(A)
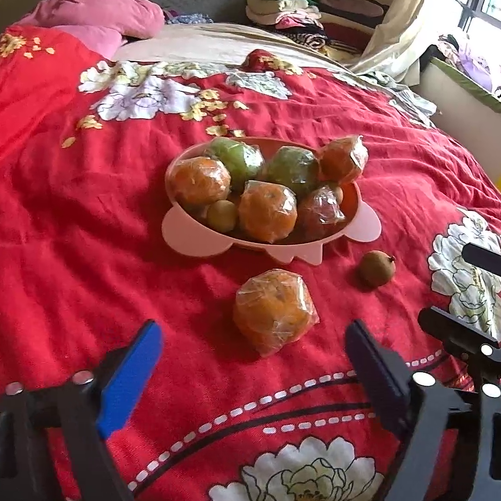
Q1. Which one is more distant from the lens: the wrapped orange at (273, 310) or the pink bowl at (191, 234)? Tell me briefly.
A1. The pink bowl is farther.

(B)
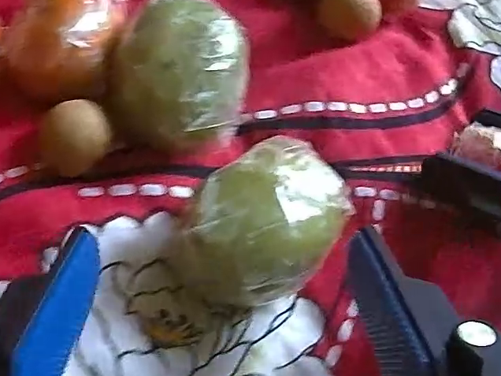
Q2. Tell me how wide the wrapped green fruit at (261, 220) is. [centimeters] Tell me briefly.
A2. It's about 5.1cm across.

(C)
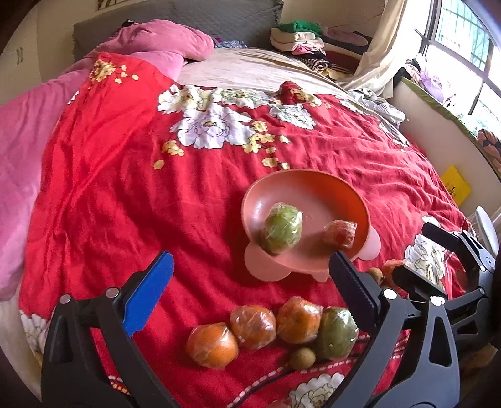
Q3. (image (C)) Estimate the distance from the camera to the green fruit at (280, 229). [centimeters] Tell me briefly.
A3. Its depth is about 18.2cm.

